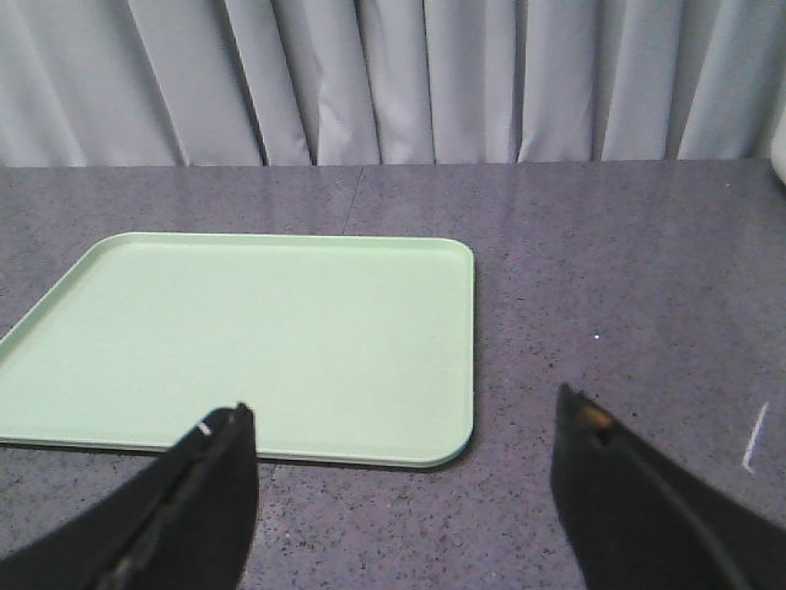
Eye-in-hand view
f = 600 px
> how much to nudge the hand left or right for the tray at [337, 334]
Measure in cm.
left 4.8 centimetres
> By how much should the gripper move forward to bring its tips level with the tray at [337, 334], in cm?
approximately 34.3 centimetres
